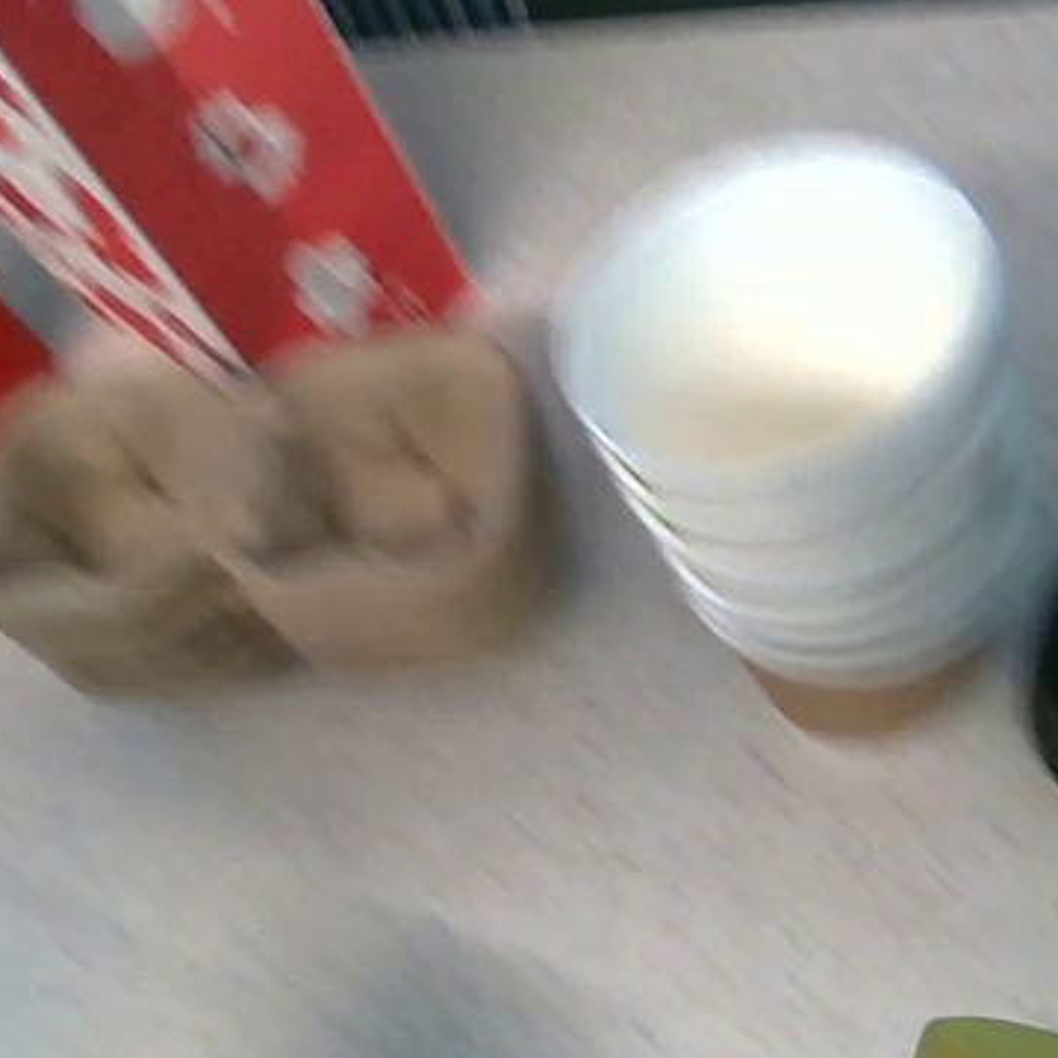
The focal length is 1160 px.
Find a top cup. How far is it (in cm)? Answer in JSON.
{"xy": [776, 334], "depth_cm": 27.8}
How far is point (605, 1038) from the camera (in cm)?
36.2
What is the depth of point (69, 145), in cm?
37.9
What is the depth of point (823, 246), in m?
0.258
